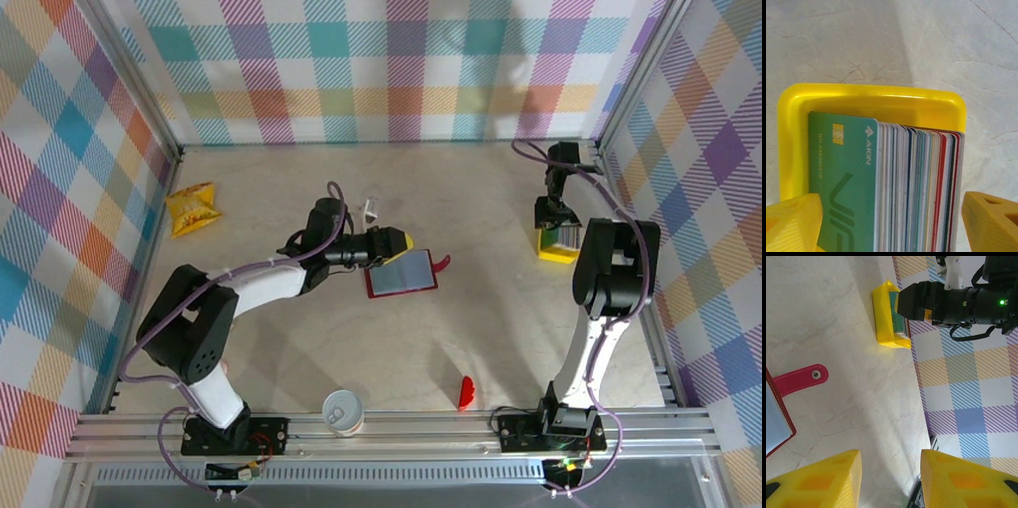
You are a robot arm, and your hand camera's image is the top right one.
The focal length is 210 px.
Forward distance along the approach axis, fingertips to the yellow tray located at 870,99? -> Close to 6.1 centimetres.
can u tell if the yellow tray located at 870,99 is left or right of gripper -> It's left for the yellow tray located at 870,99.
